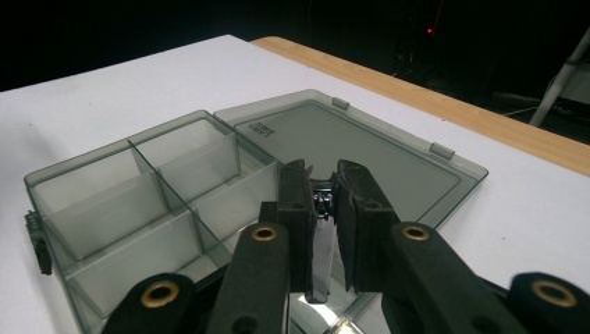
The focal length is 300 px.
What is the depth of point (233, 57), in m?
0.46
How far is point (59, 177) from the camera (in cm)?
19.8
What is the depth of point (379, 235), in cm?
7.3
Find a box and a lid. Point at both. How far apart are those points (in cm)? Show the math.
Box: at (105, 223), depth ≈ 18.9 cm
Lid: at (348, 146), depth ≈ 28.3 cm
Difference in the image plane ≈ 17.8 cm
Depth difference = 28.3 − 18.9 = 9.4 cm
Total distance = √(difference in the image plane² + depth difference²) = √(17.8² + 9.4²) = 20.1 cm
